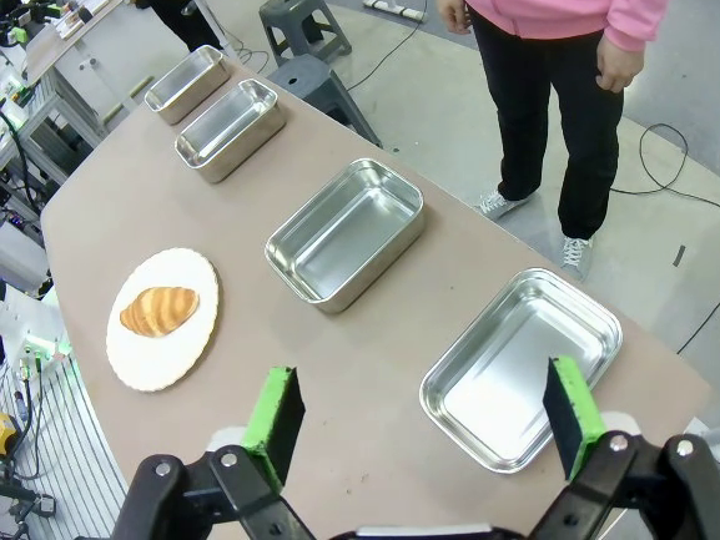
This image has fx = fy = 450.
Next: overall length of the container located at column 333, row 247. approx. 7 inches
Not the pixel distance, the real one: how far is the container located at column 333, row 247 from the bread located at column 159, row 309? approx. 10 inches
